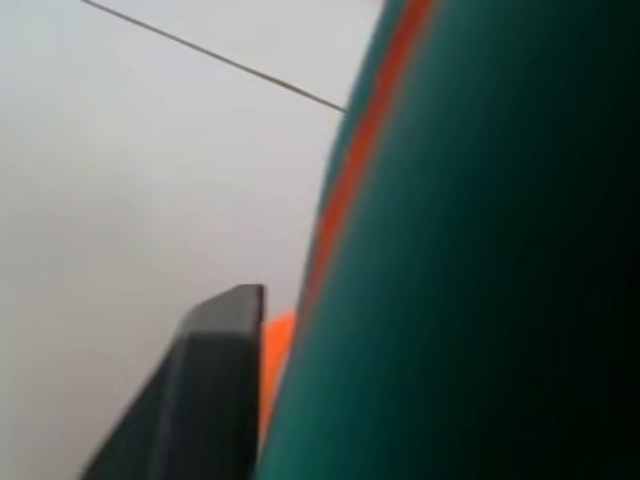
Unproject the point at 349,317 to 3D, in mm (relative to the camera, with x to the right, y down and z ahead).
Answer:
(2, 6, 58)

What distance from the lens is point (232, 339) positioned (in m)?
0.083

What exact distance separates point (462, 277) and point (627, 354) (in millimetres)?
12

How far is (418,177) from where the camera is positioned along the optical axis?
0.183 feet

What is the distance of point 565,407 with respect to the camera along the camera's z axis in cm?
5.1

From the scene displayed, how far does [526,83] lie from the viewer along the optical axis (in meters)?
0.051

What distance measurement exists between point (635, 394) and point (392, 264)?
19 millimetres

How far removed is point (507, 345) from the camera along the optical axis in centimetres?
5.1

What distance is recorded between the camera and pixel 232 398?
0.234 feet

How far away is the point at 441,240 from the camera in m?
0.054

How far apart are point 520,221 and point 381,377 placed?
1.5cm

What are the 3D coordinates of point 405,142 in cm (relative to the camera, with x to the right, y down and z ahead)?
(0.6, -0.7, 5.7)

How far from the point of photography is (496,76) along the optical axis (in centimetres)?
5.2

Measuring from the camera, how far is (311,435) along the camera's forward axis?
59mm

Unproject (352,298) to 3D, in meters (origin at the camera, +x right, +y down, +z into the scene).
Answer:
(0.003, 0.005, 0.059)
